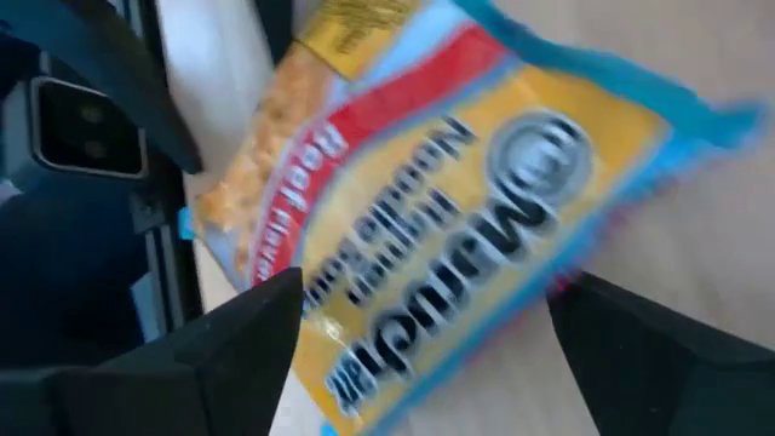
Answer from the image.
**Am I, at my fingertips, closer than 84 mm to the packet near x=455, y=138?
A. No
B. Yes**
B

